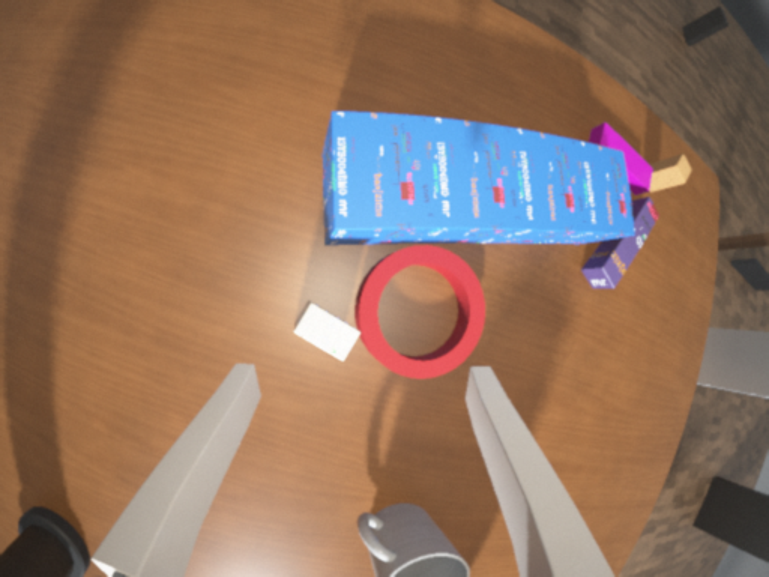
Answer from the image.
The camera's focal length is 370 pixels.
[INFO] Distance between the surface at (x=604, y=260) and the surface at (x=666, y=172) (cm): 16
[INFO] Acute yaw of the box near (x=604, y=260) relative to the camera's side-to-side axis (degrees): 43
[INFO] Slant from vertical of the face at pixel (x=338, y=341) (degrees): 90
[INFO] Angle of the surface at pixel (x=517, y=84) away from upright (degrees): 90
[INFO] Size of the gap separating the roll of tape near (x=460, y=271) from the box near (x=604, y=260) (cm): 13
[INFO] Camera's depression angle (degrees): 77
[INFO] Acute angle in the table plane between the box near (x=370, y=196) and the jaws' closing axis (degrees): 3
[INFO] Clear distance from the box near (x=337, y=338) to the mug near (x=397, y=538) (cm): 14
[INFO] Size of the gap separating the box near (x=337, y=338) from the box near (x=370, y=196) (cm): 4
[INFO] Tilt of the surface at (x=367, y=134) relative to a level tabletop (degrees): 0
